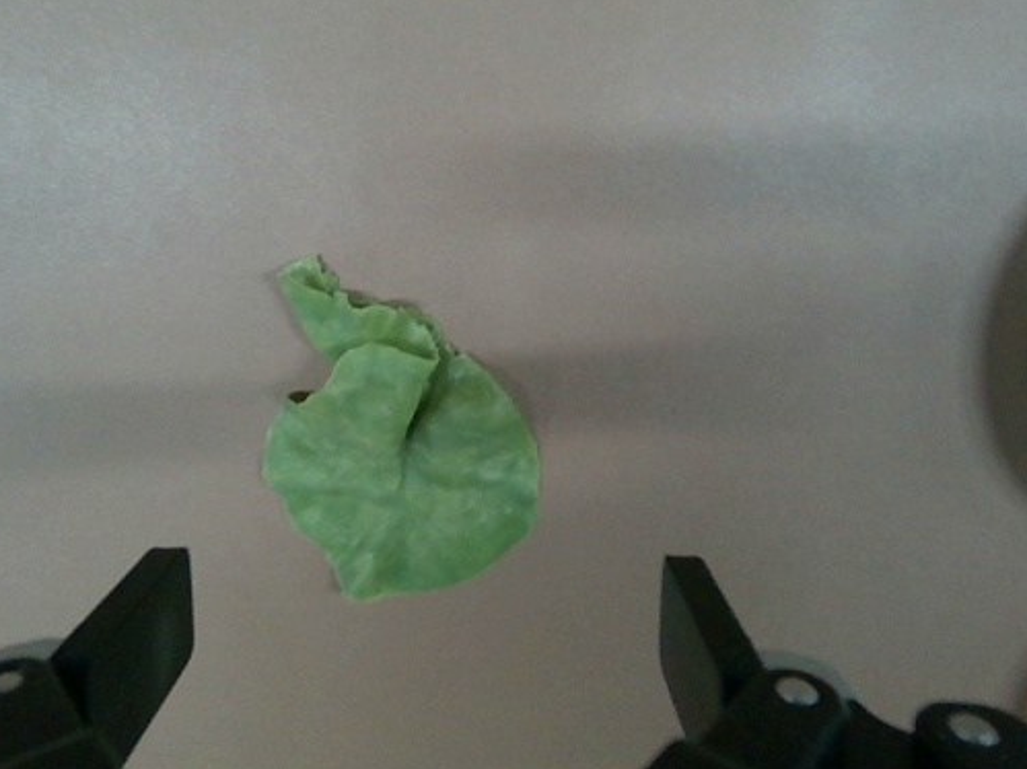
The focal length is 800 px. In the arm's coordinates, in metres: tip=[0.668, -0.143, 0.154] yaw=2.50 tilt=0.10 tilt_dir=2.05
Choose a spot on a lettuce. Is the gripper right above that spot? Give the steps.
Lettuce: pixel (398, 461)
Where the gripper would land: (417, 404)
Gap right in the picture ≈ -0.009 m
Gap up in the picture ≈ -0.024 m
Picture right, in the arm's axes = (cos(yaw), sin(yaw)) = (cos(2.50), sin(2.50)) = (-0.801, 0.598)
Picture up, in the arm's axes = (-sin(yaw), cos(yaw)) = (-0.598, -0.801)
Move = gap right × picture right + gap up × picture up = -0.009 × (-0.801, 0.598) + (-0.024) × (-0.598, -0.801) = (0.022, 0.014) m
Goal = tip + move = (0.668, -0.143) + (0.022, 0.014) = (0.690, -0.129) m
Distance to move = √(0.022² + 0.014²) = 0.026 m
Lined up (within 0.02 m)? 0.026 ≥ 0.02, so no
